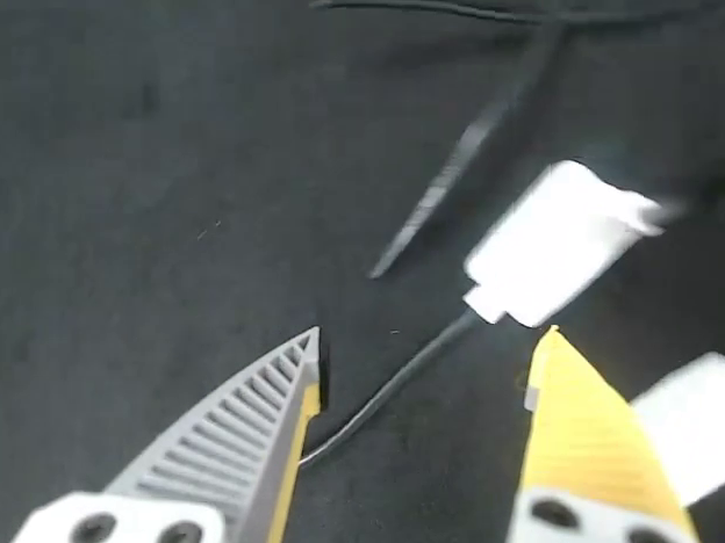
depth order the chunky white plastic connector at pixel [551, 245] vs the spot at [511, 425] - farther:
the spot at [511, 425]
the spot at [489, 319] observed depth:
18 cm
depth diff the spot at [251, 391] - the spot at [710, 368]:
-8 cm
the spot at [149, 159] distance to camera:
19 cm
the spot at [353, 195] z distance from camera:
19 cm
